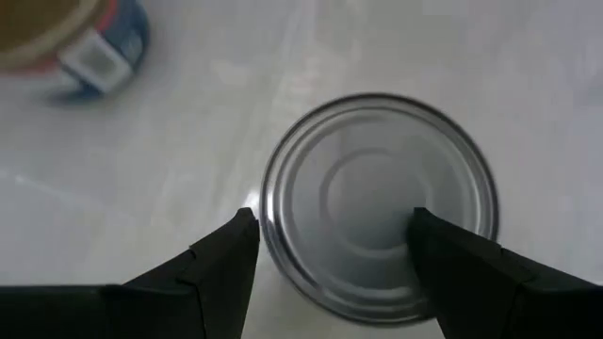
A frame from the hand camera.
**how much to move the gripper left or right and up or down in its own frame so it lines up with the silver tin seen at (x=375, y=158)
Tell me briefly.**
Shift 16mm right and 22mm up.

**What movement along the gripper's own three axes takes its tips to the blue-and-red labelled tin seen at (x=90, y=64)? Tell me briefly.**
Approximately 115mm left, 55mm up and 61mm forward.

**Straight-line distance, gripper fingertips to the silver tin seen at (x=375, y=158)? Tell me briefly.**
Around 30mm to the silver tin seen at (x=375, y=158).

